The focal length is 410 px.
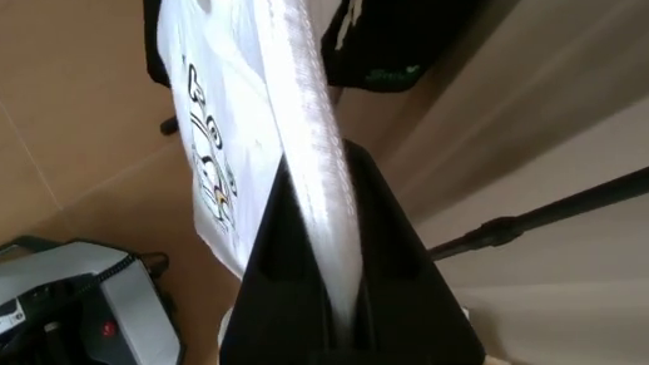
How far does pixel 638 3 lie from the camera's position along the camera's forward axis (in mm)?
426

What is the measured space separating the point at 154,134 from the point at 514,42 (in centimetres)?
105.6

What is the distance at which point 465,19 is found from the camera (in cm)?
59.4

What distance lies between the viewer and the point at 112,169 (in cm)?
118.1

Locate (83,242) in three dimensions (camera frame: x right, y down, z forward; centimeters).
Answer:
(-55.6, 14.0, 88.6)

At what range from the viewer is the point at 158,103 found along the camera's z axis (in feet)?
4.208

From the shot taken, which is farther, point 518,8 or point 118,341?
point 118,341

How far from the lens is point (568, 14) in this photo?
1.603 feet

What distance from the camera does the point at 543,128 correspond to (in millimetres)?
614

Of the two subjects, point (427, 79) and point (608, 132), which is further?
point (427, 79)

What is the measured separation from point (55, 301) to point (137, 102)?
2.223 ft

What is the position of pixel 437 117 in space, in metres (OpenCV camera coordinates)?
(0.225, -0.130, 0.814)

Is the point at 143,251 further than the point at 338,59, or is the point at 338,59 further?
the point at 143,251

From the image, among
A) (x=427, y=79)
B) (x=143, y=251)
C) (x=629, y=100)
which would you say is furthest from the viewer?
(x=143, y=251)

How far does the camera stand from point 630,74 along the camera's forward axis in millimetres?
471

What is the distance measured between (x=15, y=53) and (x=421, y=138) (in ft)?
4.297

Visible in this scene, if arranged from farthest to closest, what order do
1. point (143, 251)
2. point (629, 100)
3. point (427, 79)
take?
point (143, 251) > point (427, 79) > point (629, 100)

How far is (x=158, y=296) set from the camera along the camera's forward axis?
0.901 metres

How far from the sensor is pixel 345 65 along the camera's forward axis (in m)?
0.674

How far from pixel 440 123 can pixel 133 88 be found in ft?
3.281

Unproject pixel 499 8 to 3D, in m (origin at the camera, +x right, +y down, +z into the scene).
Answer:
(0.239, -0.239, 0.557)

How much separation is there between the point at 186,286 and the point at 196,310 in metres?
0.073

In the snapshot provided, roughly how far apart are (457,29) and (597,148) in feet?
0.839
